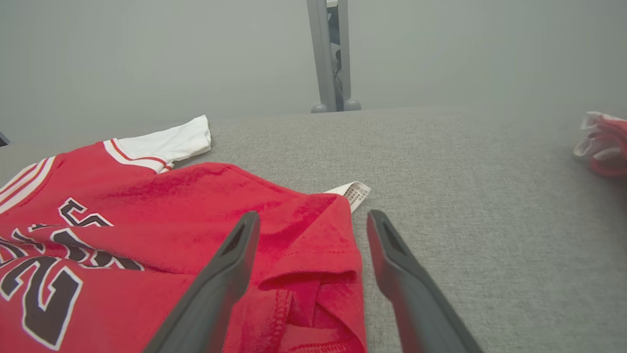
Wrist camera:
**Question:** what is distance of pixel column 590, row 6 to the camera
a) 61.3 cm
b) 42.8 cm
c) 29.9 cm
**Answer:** b

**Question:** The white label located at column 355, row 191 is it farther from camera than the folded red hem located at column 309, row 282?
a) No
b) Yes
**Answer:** b

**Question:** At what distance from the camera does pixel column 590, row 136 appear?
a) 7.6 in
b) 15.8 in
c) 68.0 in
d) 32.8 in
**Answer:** a

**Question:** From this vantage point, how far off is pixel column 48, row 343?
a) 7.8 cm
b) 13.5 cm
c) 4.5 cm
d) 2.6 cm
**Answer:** b

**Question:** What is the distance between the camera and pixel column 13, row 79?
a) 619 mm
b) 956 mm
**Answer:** a

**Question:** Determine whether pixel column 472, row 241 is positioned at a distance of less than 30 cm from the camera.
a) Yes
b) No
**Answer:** a

